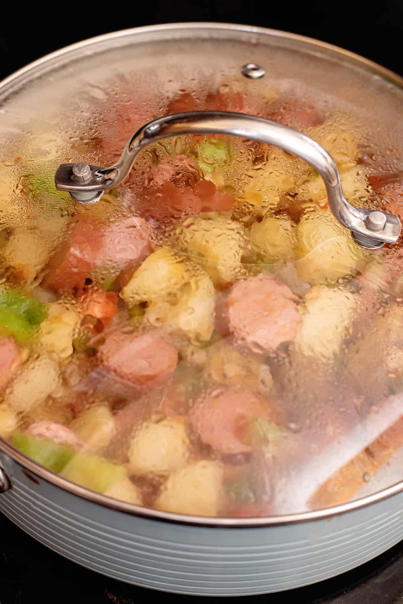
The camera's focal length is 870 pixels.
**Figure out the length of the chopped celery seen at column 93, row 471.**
2.6 cm

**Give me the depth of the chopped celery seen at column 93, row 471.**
36.5 cm

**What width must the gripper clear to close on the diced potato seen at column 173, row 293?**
3.4 cm

